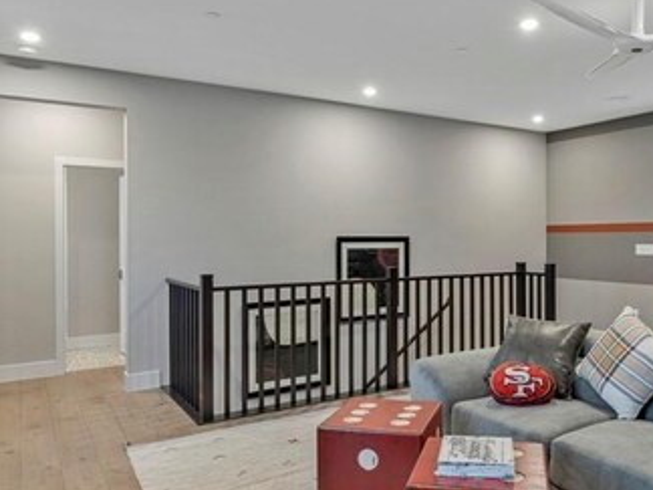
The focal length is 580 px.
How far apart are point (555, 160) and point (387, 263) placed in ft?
9.81

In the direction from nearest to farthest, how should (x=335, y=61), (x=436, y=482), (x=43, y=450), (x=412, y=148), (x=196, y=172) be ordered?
(x=436, y=482), (x=43, y=450), (x=335, y=61), (x=196, y=172), (x=412, y=148)

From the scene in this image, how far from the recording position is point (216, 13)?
3876mm

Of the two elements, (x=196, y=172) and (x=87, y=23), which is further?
(x=196, y=172)

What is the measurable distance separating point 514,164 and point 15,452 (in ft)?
20.3

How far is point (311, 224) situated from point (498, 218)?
107 inches

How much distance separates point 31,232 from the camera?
243 inches

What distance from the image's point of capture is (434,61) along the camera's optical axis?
4.74 m

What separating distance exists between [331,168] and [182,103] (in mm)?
1625

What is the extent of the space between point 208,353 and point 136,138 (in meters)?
2.17

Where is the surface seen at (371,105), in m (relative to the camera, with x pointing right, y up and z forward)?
(0.54, 1.56, 6.49)

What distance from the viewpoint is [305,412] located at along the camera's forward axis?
4.60 m

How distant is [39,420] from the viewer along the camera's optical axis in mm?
4753

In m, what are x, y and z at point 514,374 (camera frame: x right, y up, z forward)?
(1.00, -0.67, 2.96)

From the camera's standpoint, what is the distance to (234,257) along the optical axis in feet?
19.4

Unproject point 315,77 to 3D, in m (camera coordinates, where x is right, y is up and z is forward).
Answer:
(-0.07, 1.54, 5.37)

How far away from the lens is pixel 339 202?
6417mm

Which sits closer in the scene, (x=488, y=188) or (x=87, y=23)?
(x=87, y=23)

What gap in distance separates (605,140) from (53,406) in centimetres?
654

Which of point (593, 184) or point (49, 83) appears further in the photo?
point (593, 184)

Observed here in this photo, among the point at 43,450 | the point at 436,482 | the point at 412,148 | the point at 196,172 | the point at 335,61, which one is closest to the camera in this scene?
the point at 436,482

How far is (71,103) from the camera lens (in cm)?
531

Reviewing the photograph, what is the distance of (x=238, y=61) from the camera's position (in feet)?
16.3
